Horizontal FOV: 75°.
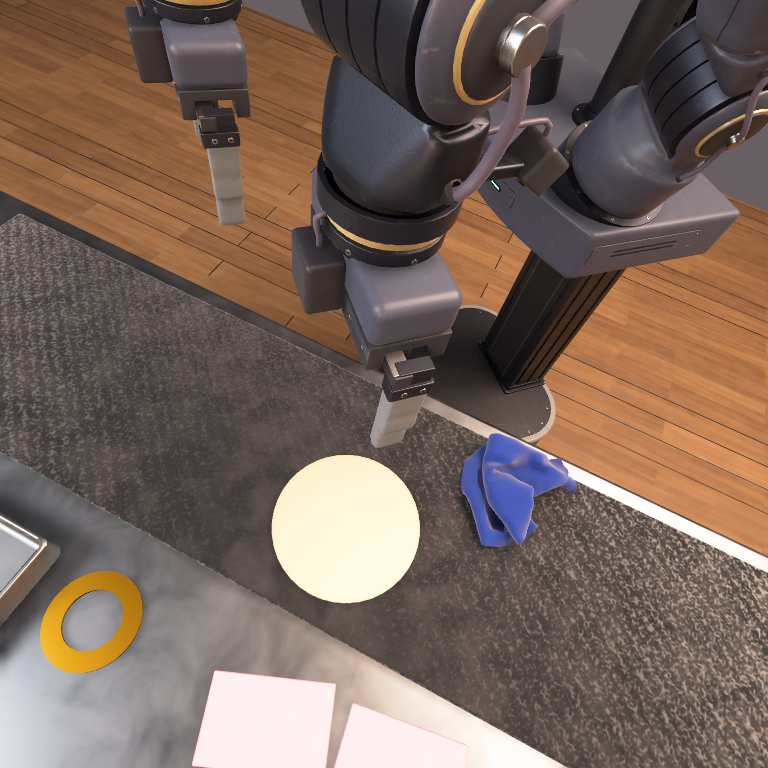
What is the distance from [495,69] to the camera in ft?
0.524

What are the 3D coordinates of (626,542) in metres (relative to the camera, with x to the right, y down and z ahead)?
(0.298, 0.195, 0.608)

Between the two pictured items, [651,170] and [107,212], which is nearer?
[651,170]

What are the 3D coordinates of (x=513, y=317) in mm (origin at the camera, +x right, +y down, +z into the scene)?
(329, -169, 1258)

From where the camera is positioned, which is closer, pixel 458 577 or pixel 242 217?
pixel 242 217

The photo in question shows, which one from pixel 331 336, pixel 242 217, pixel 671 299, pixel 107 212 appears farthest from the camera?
pixel 671 299

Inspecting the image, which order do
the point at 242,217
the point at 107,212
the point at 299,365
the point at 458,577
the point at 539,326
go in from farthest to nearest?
the point at 107,212 → the point at 539,326 → the point at 299,365 → the point at 458,577 → the point at 242,217

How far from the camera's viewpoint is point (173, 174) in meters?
2.016

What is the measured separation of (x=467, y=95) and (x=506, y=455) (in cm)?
49.4

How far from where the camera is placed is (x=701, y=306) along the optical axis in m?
2.047

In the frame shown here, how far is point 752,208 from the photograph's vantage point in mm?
2494

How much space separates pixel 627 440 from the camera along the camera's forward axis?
1.642 meters

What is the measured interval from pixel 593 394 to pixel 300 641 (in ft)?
4.853

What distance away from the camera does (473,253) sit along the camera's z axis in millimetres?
2021

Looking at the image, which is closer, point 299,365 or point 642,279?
point 299,365

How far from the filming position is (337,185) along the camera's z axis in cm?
22.6

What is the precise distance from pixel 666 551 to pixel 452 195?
590mm

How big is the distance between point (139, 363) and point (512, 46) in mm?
615

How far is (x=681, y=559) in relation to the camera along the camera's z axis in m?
0.607

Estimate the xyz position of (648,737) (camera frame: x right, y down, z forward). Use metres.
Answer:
(0.267, 0.357, 0.501)

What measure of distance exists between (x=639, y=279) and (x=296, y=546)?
202.6cm

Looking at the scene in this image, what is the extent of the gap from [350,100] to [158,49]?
0.739ft

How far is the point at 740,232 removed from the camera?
2368mm
